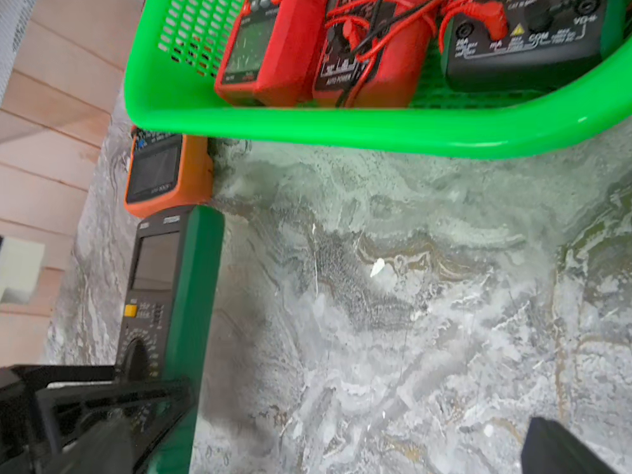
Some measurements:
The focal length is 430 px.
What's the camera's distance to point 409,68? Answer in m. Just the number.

0.235

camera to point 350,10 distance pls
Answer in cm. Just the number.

26.9

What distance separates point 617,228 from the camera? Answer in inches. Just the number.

7.7

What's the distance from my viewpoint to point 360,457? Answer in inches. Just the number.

10.1

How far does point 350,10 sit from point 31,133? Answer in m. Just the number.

0.531

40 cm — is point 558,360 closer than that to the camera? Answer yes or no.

Yes.

